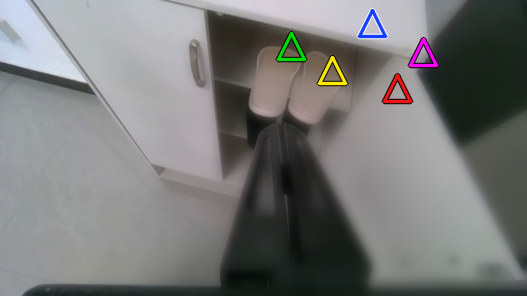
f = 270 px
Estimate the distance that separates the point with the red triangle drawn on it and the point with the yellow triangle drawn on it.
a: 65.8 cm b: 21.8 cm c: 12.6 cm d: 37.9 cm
b
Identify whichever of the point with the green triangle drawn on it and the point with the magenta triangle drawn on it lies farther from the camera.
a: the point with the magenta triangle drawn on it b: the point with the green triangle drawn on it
b
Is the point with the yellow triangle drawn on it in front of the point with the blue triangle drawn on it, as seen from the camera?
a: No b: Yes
a
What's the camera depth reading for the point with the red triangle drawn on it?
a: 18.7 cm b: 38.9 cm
b
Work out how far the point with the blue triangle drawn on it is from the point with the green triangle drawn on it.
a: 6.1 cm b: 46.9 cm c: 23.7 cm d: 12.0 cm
c
